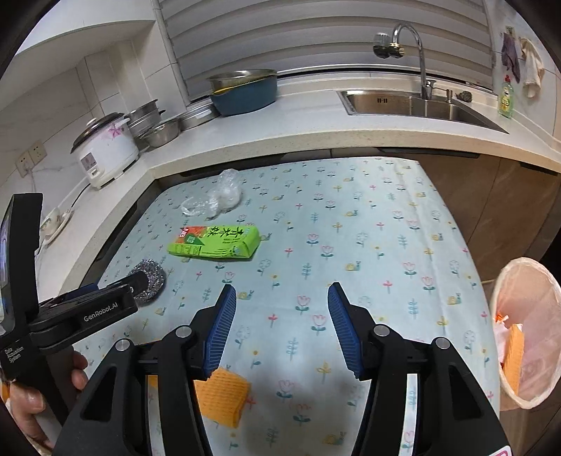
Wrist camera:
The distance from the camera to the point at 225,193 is 0.37 metres.
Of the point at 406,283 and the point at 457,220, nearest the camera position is the point at 406,283.
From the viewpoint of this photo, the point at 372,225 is 0.29 metres away.
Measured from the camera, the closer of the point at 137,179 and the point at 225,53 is the point at 137,179.
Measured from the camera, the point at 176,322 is 0.25 metres away.
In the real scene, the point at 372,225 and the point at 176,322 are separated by 0.30 metres, point to point.
